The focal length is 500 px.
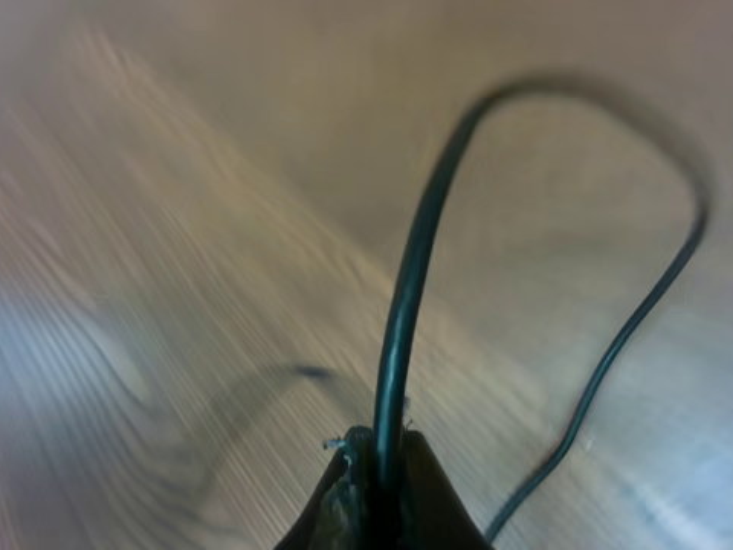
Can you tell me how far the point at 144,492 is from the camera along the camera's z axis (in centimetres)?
31.0

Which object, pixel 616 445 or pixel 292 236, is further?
pixel 292 236

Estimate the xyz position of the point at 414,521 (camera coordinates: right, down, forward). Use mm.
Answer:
(6, 30, 60)

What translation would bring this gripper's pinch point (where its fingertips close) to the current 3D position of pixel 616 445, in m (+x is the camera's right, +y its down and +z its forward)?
(0.110, 0.045, 0.128)

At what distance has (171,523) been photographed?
0.969 ft

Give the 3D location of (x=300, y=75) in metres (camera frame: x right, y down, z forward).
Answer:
(-0.053, -0.163, 0.406)

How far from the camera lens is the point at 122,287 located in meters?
0.387

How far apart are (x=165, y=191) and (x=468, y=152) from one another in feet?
0.813

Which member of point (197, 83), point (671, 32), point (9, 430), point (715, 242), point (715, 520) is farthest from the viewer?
point (197, 83)

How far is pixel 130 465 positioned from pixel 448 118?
1.002ft

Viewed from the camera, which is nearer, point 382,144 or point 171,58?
point 382,144

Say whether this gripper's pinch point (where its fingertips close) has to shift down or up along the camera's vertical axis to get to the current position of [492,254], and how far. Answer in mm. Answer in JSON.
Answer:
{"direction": "up", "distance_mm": 46}

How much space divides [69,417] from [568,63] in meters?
0.416

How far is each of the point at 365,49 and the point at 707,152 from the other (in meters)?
0.254

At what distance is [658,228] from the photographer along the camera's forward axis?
0.827ft

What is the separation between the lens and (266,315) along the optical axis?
32.6 cm

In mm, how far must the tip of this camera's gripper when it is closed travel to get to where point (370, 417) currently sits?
185

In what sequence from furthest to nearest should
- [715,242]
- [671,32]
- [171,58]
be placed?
[171,58], [671,32], [715,242]

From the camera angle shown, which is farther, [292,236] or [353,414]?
[292,236]

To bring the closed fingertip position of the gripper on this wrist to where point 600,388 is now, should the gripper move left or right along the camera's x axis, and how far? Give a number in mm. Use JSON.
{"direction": "right", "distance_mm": 108}

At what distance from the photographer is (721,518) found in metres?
0.197

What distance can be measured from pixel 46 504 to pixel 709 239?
42.9cm

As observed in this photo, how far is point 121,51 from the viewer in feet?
1.730

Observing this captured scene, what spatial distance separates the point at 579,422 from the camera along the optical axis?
0.232 metres

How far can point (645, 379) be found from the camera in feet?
0.748

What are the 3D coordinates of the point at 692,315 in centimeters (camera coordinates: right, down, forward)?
(15.9, 2.0, 23.0)

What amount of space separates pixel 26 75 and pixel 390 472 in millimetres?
690
